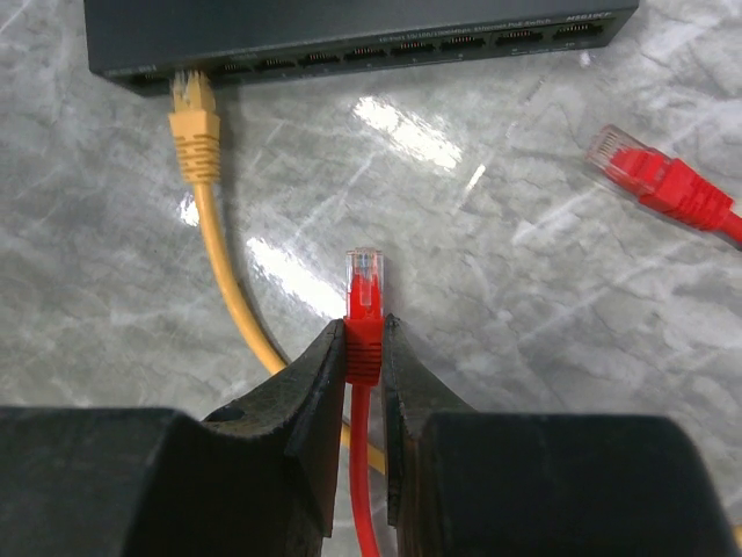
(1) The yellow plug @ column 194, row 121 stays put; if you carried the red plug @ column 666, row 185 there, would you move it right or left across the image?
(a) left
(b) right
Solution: a
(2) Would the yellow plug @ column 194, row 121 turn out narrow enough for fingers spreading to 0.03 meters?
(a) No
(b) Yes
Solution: b
